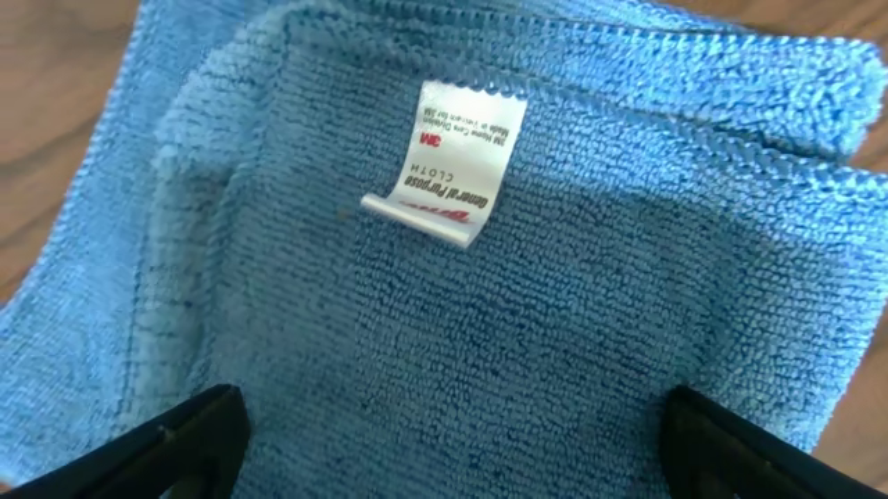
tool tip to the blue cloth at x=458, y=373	9 mm
